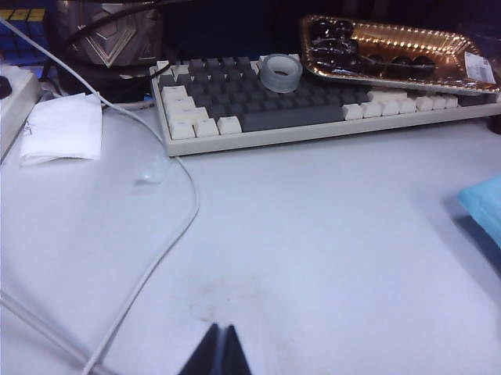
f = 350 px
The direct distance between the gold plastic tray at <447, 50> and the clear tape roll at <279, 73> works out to 0.238 m.
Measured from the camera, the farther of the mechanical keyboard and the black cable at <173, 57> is the black cable.
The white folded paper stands 0.016 m high.
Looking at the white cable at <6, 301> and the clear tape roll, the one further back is the clear tape roll.
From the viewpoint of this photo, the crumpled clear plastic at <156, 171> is 0.327 m away.
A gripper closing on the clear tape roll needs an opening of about 0.042 m.
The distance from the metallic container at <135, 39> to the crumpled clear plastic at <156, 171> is 0.163 m.
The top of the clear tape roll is 0.067 m above the work surface.
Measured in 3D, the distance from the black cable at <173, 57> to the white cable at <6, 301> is 0.311 m.
